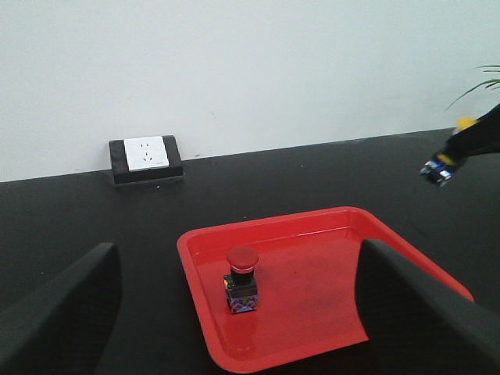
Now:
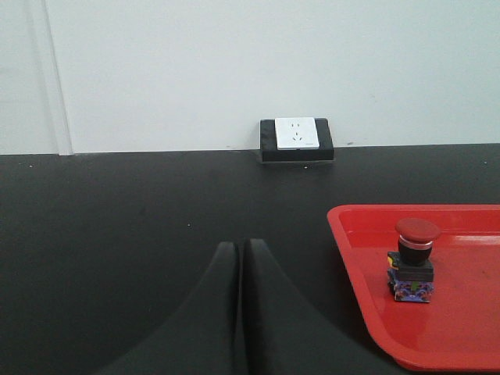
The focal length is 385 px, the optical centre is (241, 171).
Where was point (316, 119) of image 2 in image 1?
[164, 137]
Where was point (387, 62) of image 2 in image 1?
[221, 84]
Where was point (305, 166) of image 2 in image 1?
[158, 186]
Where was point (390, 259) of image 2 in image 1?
[225, 282]
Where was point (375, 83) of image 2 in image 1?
[213, 102]
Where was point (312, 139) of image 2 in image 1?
[162, 158]
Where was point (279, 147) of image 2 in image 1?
[130, 169]
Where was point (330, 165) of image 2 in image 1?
[181, 181]
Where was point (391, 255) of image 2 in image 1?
[227, 278]
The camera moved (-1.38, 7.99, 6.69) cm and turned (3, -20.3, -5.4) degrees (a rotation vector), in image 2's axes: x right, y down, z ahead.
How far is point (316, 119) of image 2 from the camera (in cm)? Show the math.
In image 1: (164, 137)
Lens distortion: small
Without the rotation = (164, 137) rotated by (-3, 20.3, 5.4) degrees = (304, 157)
Disparity in y = 157 - 119 = 38 px
Pixels from centre = 157 - 171 = -14 px
Depth = (focal length · move down - pixels from centre · move ahead) / disparity = (385 · 7.99 - (-14) · 6.69) / 38 = (3076.15 - (-93.66)) / 38 = 3169.81 / 38 = 83.4 cm
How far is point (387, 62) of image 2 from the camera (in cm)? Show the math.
In image 1: (221, 84)
Lens distortion: small
Without the rotation = (221, 84) rotated by (-3, 20.3, 5.4) degrees = (368, 106)
Disparity in y = 106 - 62 = 44 px
Pixels from centre = 106 - 171 = -65 px
Depth = (focal length · move down - pixels from centre · move ahead) / disparity = (385 · 7.99 - (-65) · 6.69) / 44 = (3076.15 - (-434.85)) / 44 = 3511 / 44 = 79.8 cm
